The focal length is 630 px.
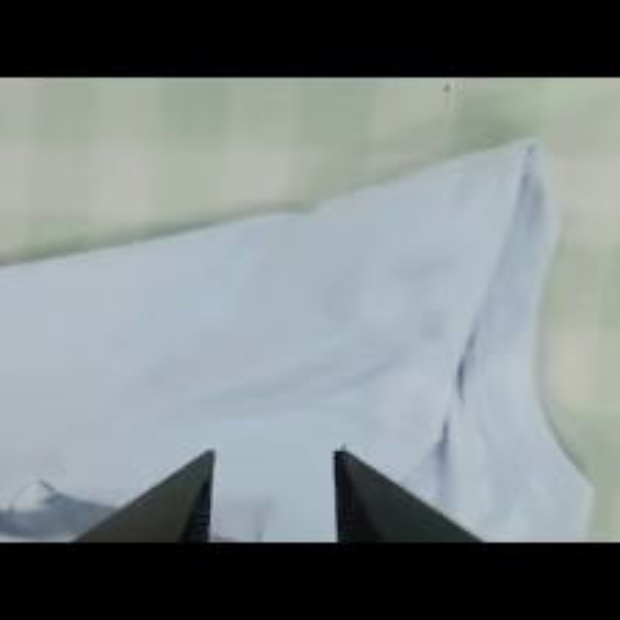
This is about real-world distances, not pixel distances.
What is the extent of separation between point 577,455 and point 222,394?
6.89 inches

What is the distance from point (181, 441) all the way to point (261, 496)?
5.3cm

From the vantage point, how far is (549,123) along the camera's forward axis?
0.298 metres

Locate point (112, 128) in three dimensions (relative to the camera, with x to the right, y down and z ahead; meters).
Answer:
(-0.087, -0.121, 0.354)

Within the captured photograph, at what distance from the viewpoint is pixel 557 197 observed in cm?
29.6

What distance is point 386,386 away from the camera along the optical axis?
1.041 ft

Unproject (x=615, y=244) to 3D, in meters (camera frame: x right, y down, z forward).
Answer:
(0.158, -0.046, 0.290)

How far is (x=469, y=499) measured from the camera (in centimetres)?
30.6

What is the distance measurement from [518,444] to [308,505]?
0.107 metres

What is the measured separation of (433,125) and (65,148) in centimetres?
20.3

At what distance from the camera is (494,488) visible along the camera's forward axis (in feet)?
0.994

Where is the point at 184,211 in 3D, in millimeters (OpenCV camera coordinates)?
(-46, -73, 345)

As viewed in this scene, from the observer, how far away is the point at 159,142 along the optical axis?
347 mm

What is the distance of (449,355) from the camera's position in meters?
0.310

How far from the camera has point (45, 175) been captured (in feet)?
1.200

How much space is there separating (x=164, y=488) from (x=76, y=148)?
26.1 cm

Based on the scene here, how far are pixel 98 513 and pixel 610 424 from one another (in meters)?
0.265

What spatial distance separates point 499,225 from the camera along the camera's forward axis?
0.303 metres
